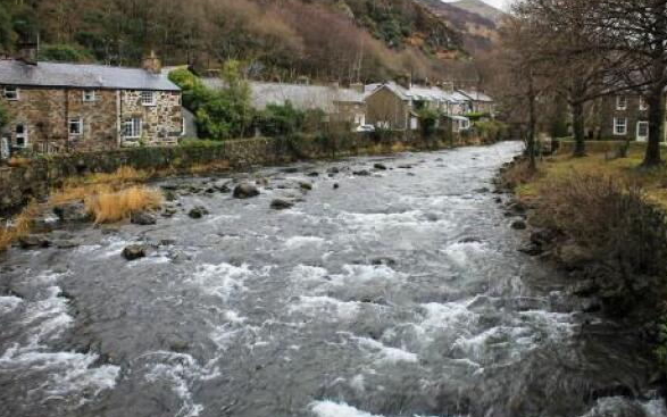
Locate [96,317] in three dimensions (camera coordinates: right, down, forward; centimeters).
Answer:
(-648, 298, 1658)

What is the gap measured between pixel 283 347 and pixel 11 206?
71.5 ft

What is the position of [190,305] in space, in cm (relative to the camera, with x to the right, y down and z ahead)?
(-416, 281, 1762)

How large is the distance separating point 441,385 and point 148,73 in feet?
139

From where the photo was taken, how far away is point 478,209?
31.5 metres

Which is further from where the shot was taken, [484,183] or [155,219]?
[484,183]

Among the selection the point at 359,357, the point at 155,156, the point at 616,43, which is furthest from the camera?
the point at 155,156

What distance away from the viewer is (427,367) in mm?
13694

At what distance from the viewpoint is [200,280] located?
1985 centimetres

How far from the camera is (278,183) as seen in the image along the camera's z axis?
4015 cm

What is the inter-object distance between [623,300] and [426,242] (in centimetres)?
920

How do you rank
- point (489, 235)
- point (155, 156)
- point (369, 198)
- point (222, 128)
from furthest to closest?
point (222, 128), point (155, 156), point (369, 198), point (489, 235)

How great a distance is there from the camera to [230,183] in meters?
39.6

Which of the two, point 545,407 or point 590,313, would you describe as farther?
point 590,313

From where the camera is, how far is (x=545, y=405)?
12.1 metres

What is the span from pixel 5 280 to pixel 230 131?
107 ft

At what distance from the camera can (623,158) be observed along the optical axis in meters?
38.1

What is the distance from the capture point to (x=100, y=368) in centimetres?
1367

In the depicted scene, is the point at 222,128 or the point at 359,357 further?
the point at 222,128

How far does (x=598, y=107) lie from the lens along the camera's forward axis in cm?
5110

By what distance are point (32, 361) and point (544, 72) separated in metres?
21.2

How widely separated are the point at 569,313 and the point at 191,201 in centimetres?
2198

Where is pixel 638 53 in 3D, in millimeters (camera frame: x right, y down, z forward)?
(10519, -5339, 20752)
